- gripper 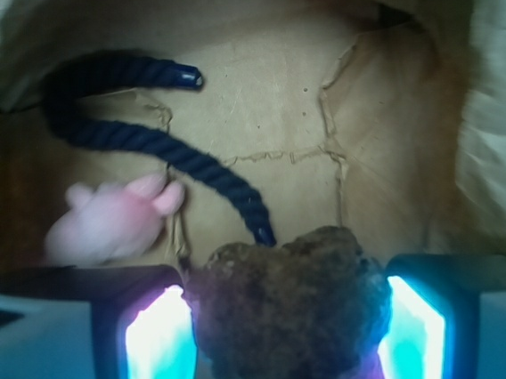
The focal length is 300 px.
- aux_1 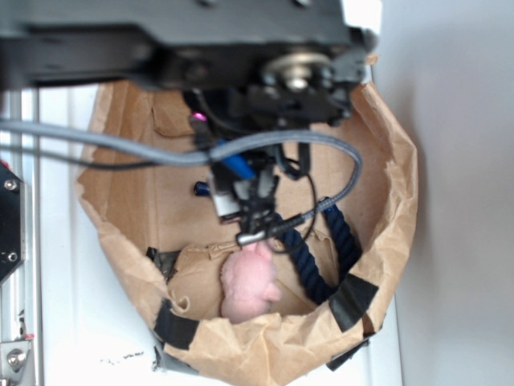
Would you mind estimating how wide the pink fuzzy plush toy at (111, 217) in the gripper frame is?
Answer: 42 mm
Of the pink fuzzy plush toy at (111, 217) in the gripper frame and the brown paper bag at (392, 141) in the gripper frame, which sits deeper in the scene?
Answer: The brown paper bag
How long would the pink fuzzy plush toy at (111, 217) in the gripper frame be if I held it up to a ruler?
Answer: 69 mm
